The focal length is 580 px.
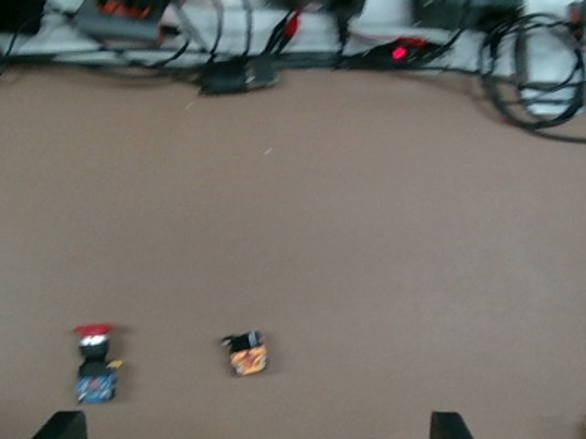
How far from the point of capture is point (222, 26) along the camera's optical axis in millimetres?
684

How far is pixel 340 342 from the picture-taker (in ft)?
2.064

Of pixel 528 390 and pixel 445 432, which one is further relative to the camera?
pixel 528 390

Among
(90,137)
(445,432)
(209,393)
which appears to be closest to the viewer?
(445,432)

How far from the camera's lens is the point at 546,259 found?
2.155ft

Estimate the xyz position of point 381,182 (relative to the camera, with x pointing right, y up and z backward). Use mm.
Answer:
(101, 43, -664)

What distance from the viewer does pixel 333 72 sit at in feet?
2.243

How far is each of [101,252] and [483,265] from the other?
0.425 meters

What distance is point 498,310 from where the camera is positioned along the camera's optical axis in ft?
2.111

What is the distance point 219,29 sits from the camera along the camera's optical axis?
26.86 inches

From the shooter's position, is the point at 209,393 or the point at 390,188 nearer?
the point at 209,393

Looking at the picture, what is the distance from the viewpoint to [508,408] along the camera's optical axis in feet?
2.046

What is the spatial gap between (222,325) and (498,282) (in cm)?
31.2

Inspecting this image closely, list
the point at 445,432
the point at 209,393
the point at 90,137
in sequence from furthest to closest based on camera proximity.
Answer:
1. the point at 90,137
2. the point at 209,393
3. the point at 445,432

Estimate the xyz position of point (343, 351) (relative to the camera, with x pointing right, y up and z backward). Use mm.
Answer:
(55, -143, -627)

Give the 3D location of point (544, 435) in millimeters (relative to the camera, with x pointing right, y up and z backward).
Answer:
(275, -236, -620)

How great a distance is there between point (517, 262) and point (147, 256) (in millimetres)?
415

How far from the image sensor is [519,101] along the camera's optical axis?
68.6cm

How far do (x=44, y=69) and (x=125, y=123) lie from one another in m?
0.113

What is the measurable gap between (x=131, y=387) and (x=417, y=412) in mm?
306

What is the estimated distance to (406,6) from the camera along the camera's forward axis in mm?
707

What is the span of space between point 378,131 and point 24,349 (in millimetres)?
455

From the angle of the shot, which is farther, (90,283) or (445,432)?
(90,283)
